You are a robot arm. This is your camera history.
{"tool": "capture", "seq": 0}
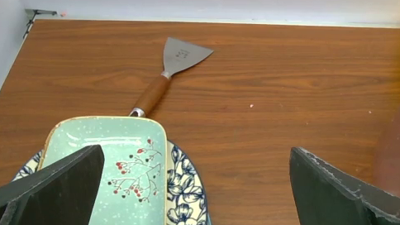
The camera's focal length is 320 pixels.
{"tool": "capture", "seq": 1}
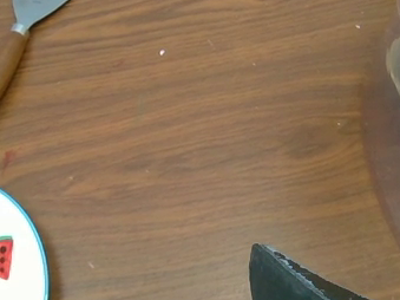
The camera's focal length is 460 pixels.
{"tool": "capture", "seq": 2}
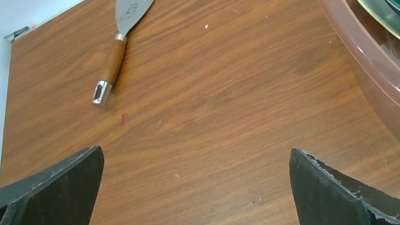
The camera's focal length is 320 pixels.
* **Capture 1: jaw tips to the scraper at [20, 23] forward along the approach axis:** 34.4cm.
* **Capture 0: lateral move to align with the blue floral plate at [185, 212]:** Left: 2.1cm.
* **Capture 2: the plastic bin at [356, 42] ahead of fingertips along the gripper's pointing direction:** 8.0cm.
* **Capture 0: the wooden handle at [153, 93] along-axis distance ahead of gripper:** 25.0cm.
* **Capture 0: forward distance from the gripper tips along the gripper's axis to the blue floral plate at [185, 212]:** 6.3cm.
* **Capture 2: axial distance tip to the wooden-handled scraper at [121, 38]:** 33.1cm.
